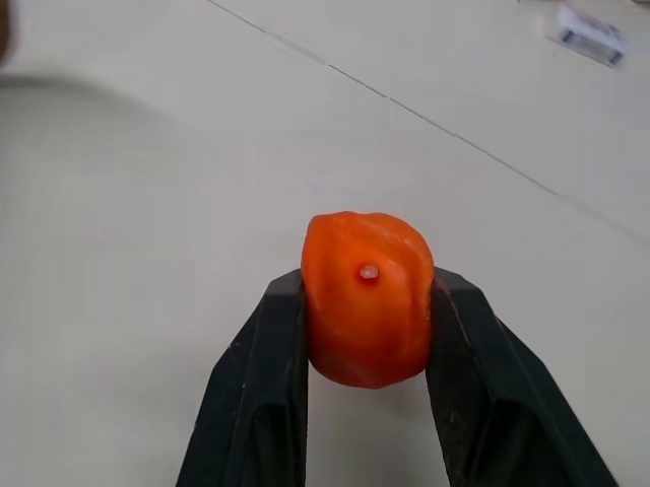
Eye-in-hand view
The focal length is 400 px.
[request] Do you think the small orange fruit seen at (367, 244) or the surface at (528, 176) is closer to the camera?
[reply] the small orange fruit seen at (367, 244)
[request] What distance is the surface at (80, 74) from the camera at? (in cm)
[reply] 17.5 cm
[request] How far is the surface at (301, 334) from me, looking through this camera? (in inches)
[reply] 2.7 in
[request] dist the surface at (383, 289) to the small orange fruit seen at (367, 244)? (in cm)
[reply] 1.0 cm
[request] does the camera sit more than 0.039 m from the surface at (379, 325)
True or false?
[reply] true
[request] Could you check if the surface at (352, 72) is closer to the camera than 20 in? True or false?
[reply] true
